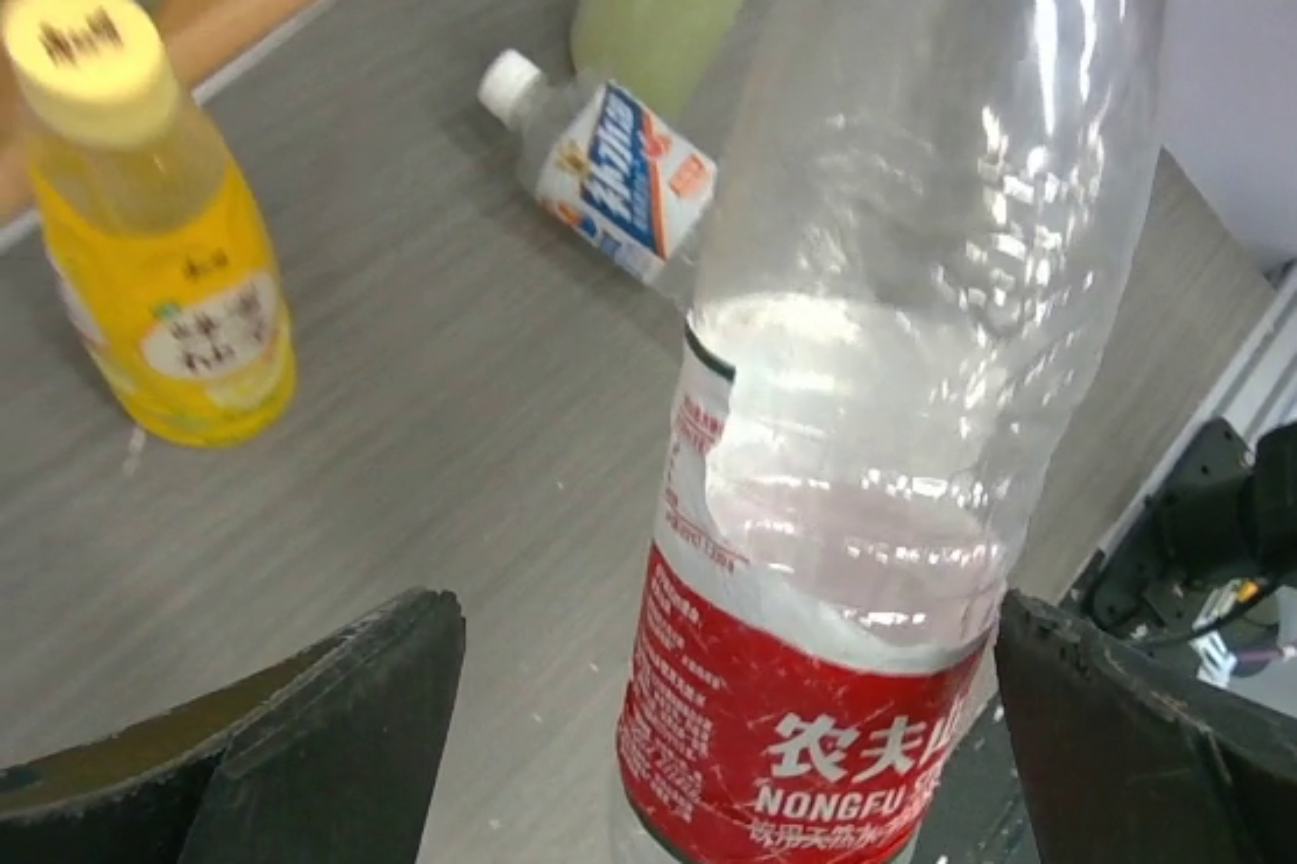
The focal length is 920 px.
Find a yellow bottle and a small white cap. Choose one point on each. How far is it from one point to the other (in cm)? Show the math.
Yellow bottle: pixel (157, 238), depth ≈ 23.9 cm
Small white cap: pixel (508, 80), depth ≈ 43.0 cm
Gap in the image plane ≈ 13.5 cm
Depth gap = 43.0 − 23.9 = 19.1 cm
Total distance = √(gap in the image plane² + depth gap²) = √(13.5² + 19.1²) = 23.4 cm
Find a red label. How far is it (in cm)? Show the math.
Location: (783, 769)
Edge pixels: (627, 695), (932, 788)
Size in the image = √((932 − 627)² + (788 − 695)²) = 319 px
Actual size ≈ 5.3 cm
Distance = focal length × actual size ÷ size in the image = 920 × 5.3 ÷ 319 = 15.3 cm
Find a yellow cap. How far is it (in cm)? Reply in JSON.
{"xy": [84, 47], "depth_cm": 19.6}
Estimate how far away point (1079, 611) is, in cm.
55.8
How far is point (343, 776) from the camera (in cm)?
10.4
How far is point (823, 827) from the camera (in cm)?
14.5
